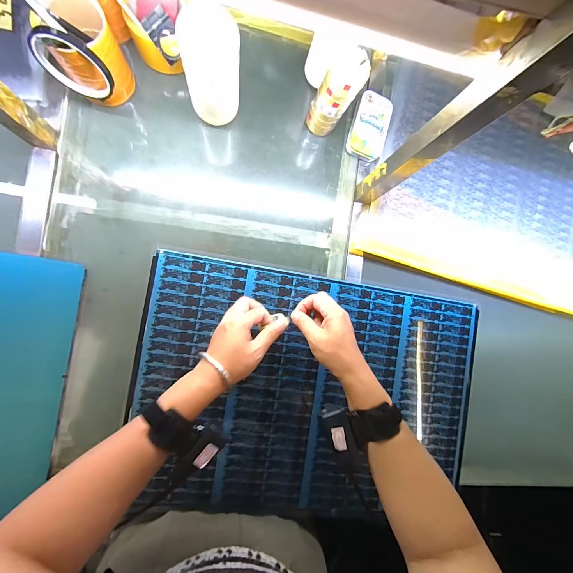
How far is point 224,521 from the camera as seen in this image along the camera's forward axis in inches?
16.34

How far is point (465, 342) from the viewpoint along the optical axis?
54.9 cm

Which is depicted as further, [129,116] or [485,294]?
[485,294]

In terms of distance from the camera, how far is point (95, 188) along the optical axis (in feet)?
1.454

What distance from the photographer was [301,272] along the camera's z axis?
0.491m

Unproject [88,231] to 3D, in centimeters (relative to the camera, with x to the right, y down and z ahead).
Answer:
(-30.6, -8.5, 43.8)

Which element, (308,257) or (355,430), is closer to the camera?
(355,430)

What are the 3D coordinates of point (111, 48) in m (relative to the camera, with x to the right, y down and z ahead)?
(-0.229, -0.310, 0.369)

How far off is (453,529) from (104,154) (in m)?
0.660

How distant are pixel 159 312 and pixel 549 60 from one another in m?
0.499

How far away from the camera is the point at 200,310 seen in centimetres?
45.6

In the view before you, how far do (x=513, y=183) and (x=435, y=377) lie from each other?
16.44 inches

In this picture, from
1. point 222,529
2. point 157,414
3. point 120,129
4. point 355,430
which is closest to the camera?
point 157,414

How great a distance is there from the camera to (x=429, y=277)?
53.3 centimetres

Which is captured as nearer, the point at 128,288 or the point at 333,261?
the point at 128,288

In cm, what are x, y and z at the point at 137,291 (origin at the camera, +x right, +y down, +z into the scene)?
(-22.9, 0.7, 43.5)

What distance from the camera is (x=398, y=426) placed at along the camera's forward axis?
338 millimetres

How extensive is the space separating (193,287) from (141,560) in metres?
0.366

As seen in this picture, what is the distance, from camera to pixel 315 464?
489 millimetres

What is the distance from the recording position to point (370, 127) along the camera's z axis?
48.9 centimetres

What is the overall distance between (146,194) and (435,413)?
0.643 meters

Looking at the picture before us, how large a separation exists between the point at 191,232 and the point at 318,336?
26.9cm

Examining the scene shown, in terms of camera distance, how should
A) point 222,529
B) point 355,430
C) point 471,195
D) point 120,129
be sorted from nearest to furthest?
point 355,430, point 222,529, point 120,129, point 471,195
